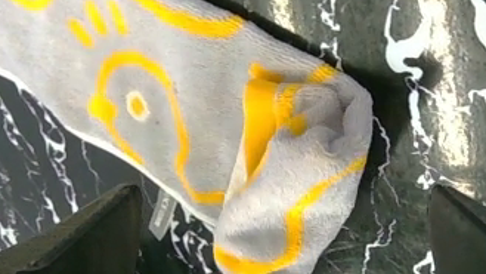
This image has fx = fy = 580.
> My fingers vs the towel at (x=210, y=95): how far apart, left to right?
left: 3.8 centimetres
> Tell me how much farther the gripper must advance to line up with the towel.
about 12.2 centimetres
